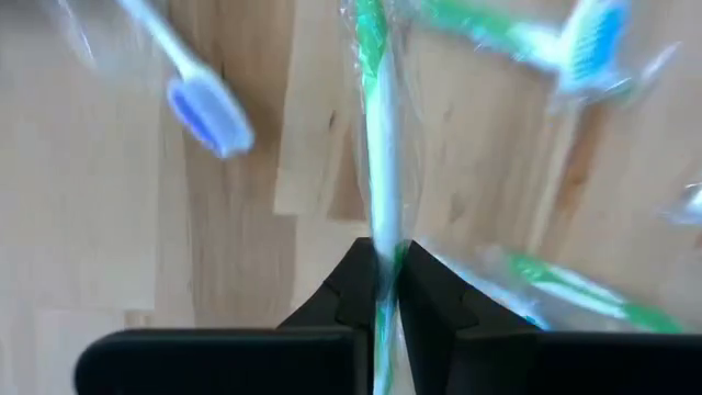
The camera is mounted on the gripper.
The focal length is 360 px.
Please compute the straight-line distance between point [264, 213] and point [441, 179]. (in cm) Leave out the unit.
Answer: 7.6
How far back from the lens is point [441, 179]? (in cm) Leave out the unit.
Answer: 15.4
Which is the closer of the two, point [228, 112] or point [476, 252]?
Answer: point [228, 112]
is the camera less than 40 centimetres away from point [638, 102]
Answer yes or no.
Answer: yes
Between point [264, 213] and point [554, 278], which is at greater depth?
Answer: point [554, 278]
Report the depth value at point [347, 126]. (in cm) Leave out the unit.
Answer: 14.0
